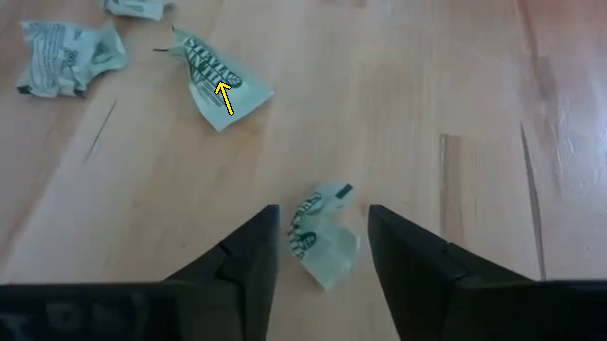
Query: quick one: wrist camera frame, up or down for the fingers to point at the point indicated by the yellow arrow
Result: up
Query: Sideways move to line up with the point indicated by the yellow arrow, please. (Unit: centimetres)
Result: 5.1 cm left
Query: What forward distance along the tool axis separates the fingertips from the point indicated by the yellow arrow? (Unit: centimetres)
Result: 6.4 cm
